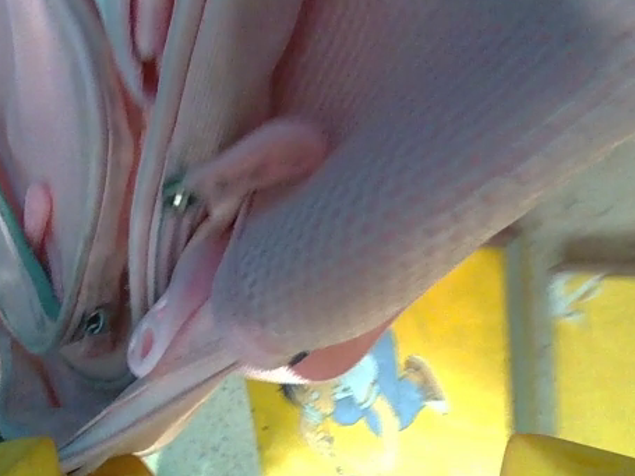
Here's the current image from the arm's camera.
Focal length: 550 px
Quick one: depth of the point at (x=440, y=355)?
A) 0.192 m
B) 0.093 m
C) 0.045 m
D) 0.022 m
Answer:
A) 0.192 m
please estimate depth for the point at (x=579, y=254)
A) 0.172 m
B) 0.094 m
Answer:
A) 0.172 m
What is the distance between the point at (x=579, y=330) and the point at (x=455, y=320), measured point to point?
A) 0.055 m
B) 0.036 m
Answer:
B) 0.036 m
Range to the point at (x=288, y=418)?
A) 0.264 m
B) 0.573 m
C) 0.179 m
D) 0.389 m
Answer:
A) 0.264 m
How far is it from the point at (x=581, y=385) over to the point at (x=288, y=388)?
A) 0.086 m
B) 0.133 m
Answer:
B) 0.133 m
